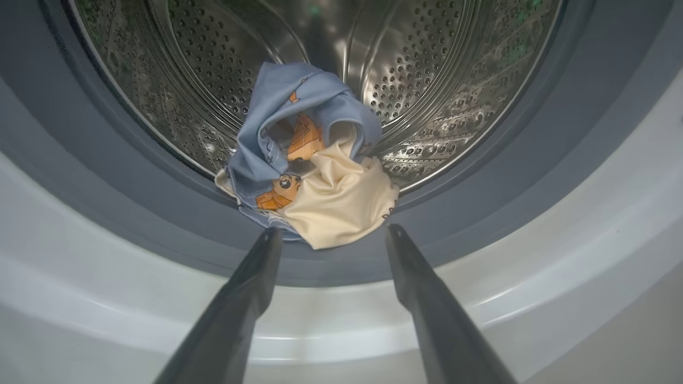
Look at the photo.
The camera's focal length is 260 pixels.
> which is nearer, the point at (207, 254) or the point at (350, 324)
A. the point at (207, 254) B. the point at (350, 324)
A. the point at (207, 254)
> Tell me how far into the scene the point at (398, 369) sits, measured from the camera.
A. 5.6 cm B. 21.5 cm C. 11.0 cm D. 42.0 cm
B. 21.5 cm
> Tell me which of the point at (275, 103) and the point at (441, 84) sits nearer to the lens.
A. the point at (441, 84) B. the point at (275, 103)
B. the point at (275, 103)
> Does the camera see the point at (371, 313) from a shorter distance than the point at (165, 188)?
A. No B. Yes
A. No
> What's the as-the-crow-flies distance from the point at (441, 84) to the point at (371, 313)?
A. 67.2 cm B. 37.2 cm C. 121.4 cm D. 219.3 cm
B. 37.2 cm
